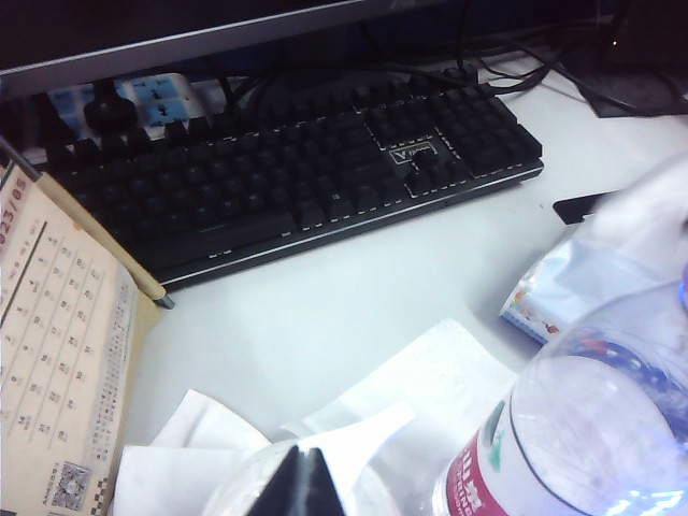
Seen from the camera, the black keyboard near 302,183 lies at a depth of 14.8 inches.
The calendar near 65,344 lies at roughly 9.3 inches from the camera.
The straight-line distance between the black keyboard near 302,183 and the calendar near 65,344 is 7.8 inches.
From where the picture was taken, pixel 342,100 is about 17.0 inches away.
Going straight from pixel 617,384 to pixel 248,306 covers 9.9 inches.
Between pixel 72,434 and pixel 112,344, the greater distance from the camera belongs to pixel 112,344.
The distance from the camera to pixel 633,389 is 5.9 inches.
